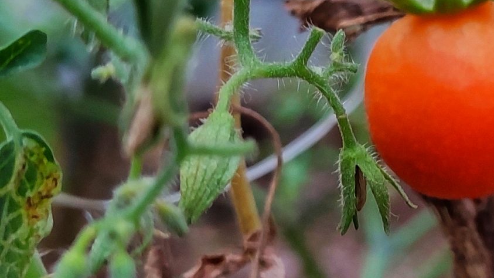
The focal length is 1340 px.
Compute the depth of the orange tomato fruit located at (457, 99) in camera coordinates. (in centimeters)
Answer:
around 19.3 centimeters
